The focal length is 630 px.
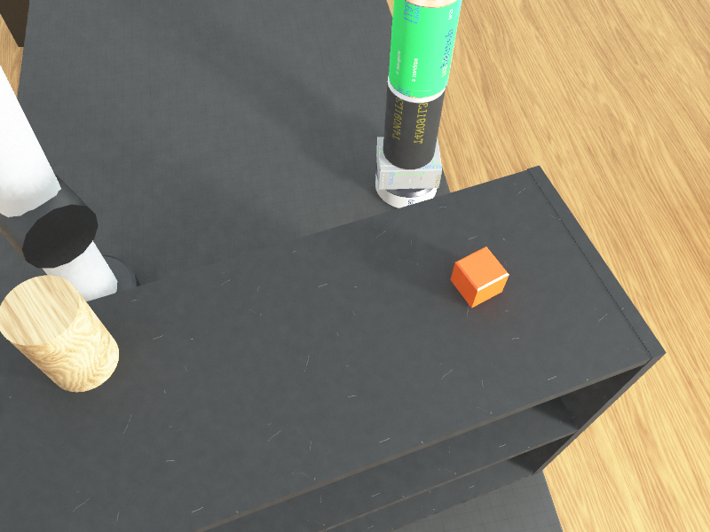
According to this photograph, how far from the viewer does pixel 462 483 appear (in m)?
0.66

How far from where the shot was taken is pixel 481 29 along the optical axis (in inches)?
90.95

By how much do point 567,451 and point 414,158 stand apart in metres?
1.03

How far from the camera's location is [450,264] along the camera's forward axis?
0.44m

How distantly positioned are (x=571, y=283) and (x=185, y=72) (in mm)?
763

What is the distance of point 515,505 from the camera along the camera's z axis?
659 mm

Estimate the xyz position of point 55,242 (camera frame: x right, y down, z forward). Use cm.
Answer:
(-28.5, -2.2, 60.3)

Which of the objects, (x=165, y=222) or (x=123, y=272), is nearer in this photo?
(x=123, y=272)

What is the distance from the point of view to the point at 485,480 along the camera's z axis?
0.66 metres

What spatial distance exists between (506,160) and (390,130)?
131.5 centimetres

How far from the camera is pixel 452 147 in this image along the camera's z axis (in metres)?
2.01

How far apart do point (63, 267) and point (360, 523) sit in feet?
1.32

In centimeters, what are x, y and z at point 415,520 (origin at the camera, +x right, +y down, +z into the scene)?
(6.2, 25.9, 64.4)

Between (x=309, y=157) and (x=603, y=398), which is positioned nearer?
(x=603, y=398)

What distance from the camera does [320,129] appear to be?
93.2cm

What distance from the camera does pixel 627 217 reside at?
6.150ft

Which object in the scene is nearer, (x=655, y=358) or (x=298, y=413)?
(x=298, y=413)
